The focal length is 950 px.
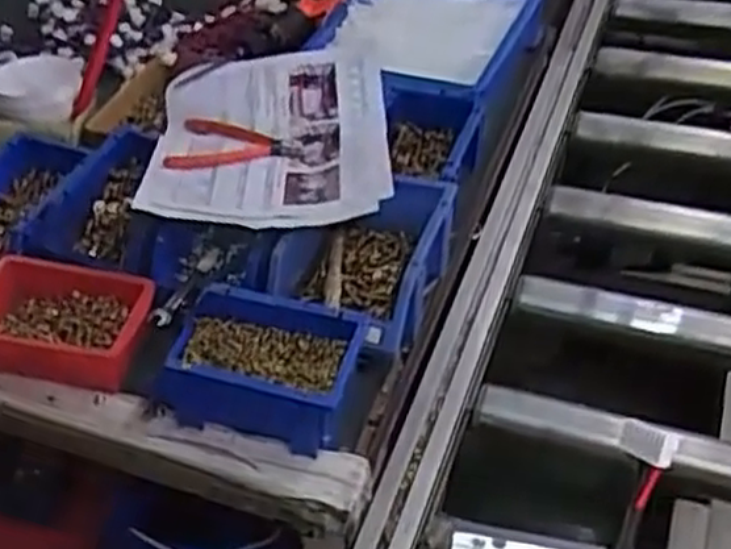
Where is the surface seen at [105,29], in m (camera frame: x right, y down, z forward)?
(-0.320, -0.297, 1.160)

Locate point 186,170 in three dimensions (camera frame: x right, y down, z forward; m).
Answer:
(-0.169, -0.096, 0.880)

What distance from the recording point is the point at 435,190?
0.852 m

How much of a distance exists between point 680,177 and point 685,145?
0.048 meters

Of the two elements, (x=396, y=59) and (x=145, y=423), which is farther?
(x=396, y=59)

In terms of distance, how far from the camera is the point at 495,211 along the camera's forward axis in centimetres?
100.8

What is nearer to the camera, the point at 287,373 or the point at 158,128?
the point at 287,373

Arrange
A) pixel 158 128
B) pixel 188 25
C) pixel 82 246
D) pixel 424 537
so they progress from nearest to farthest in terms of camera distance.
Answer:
pixel 424 537 < pixel 82 246 < pixel 158 128 < pixel 188 25

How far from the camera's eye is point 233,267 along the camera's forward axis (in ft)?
2.782

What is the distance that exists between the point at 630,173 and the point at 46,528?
2.643 ft

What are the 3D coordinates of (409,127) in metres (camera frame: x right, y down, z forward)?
(0.040, -0.146, 0.985)

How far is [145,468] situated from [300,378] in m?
0.146

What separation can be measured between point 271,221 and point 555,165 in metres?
0.452

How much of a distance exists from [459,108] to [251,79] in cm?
21.9

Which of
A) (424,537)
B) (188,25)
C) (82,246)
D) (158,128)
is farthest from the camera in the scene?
(188,25)

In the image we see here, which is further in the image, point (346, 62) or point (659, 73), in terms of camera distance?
point (659, 73)

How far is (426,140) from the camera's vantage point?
99.4 cm

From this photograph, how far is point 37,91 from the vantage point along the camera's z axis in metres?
0.976

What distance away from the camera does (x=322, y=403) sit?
2.249ft

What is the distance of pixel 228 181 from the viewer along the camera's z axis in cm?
88.3

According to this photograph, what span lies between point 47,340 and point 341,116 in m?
0.393

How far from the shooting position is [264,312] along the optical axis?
2.508 ft

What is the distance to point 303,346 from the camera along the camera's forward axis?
75.7cm
